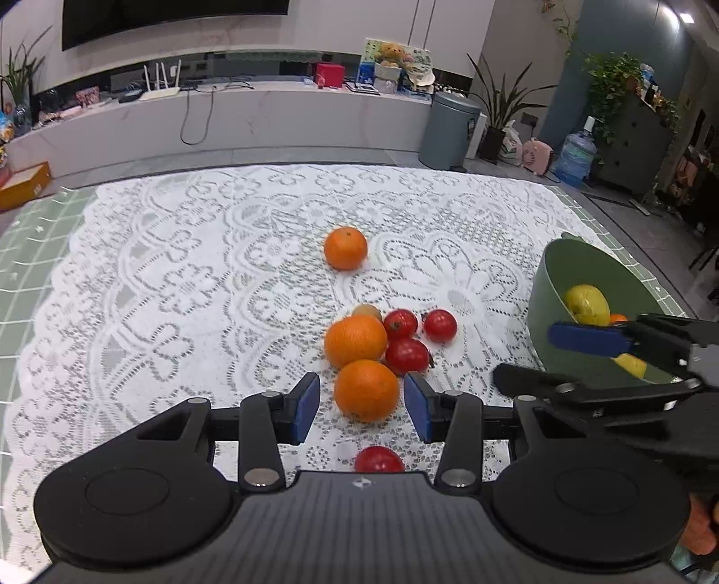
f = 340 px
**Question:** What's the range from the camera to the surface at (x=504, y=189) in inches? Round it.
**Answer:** 23 inches

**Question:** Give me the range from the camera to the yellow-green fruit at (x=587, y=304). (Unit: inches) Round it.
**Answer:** 11 inches

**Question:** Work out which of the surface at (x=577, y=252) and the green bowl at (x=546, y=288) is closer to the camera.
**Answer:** the green bowl at (x=546, y=288)

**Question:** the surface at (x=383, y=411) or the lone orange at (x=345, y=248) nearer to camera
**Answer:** the surface at (x=383, y=411)

